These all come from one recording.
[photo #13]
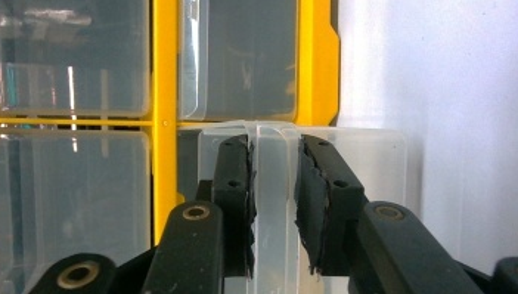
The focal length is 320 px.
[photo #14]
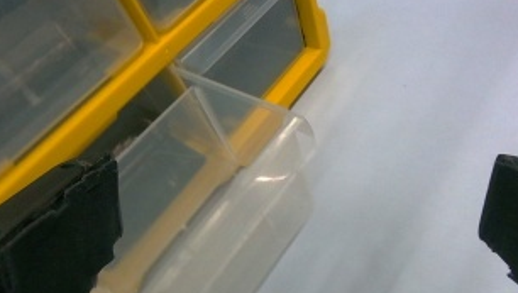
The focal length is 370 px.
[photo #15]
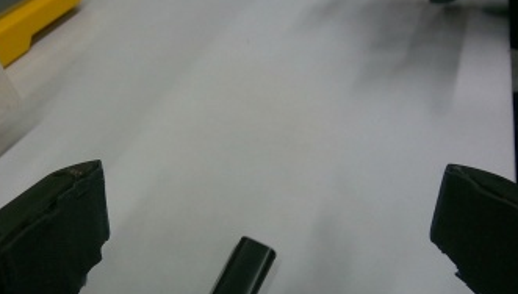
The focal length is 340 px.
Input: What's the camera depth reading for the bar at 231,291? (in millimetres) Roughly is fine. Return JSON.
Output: {"value_mm": 145}
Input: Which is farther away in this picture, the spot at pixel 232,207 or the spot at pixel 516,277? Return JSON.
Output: {"value": "spot at pixel 232,207"}
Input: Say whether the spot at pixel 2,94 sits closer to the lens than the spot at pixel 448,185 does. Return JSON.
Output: {"value": false}
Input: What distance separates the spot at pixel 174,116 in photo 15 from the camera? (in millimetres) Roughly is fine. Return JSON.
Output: {"value_mm": 222}
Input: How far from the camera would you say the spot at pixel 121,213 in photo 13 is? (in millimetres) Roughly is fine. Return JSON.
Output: {"value_mm": 170}
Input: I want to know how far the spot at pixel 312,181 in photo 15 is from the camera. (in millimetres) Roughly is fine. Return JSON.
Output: {"value_mm": 195}
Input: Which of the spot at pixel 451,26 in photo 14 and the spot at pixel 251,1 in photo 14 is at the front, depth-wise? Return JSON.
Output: {"value": "spot at pixel 251,1 in photo 14"}
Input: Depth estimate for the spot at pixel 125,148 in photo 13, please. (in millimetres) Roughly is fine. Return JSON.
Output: {"value_mm": 169}
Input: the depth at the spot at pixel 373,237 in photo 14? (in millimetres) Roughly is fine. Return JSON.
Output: {"value_mm": 222}
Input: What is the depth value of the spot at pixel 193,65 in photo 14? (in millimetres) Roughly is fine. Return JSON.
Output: {"value_mm": 213}
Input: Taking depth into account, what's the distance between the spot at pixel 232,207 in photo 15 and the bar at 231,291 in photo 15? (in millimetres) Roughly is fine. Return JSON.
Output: {"value_mm": 48}
